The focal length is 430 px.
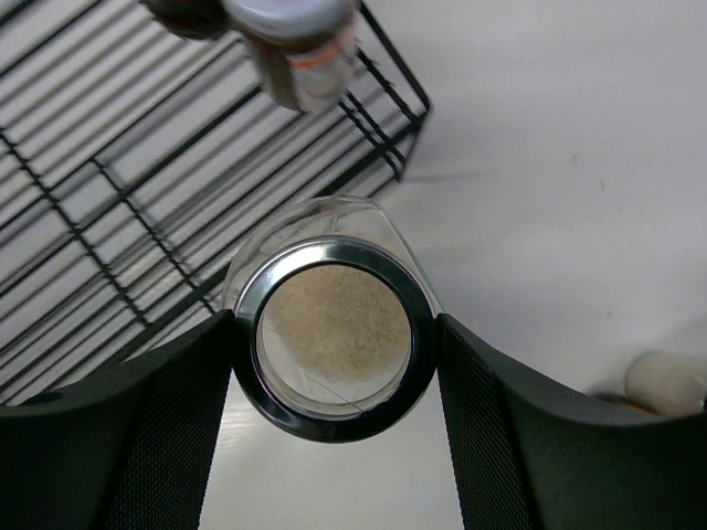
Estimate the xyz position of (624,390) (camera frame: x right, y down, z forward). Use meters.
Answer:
(0.254, 0.114, 0.399)

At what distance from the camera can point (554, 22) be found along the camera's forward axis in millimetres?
410

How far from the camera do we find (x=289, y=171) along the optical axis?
1.321 ft

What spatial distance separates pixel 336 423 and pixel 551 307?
326 mm

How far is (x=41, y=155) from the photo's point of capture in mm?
403

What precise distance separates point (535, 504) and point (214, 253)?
370 millimetres

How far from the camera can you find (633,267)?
0.403 metres

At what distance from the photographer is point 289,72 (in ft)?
0.713

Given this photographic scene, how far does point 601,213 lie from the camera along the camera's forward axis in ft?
1.325

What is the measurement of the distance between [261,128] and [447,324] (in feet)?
1.083

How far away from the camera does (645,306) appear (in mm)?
402

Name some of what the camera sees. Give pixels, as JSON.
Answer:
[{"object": "clear jar", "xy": [334, 327]}]

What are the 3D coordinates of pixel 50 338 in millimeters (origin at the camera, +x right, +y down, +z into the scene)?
(-280, 66, 397)

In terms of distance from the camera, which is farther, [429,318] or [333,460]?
[333,460]

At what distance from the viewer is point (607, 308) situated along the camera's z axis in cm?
40.1

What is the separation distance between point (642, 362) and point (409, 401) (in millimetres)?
360

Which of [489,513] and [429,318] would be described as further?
[429,318]

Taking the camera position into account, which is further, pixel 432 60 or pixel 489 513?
pixel 432 60
